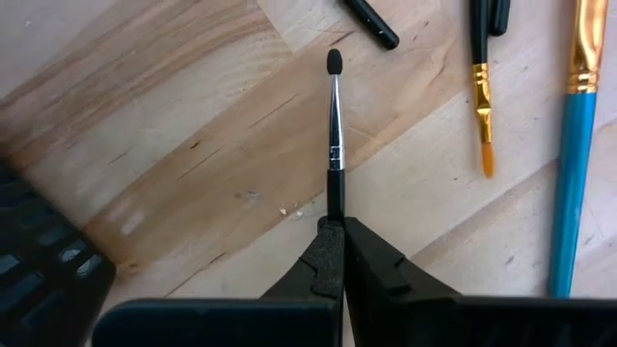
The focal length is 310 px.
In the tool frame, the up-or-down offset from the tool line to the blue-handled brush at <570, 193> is 0.01 m up.
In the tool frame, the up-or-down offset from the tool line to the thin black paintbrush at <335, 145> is 0.03 m up.
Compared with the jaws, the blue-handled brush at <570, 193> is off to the right.
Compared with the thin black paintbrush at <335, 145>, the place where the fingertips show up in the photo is lower.
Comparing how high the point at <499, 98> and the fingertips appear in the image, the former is higher.
